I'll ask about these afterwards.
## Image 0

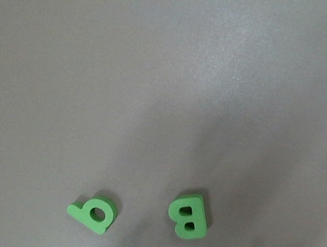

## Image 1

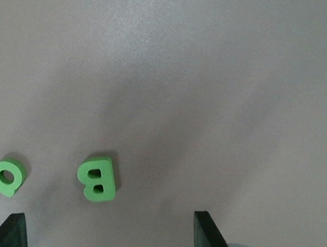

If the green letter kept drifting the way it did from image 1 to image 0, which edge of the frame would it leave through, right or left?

right

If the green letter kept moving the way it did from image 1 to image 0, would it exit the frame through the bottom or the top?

the bottom

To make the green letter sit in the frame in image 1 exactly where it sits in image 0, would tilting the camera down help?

no

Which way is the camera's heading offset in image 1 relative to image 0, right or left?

right

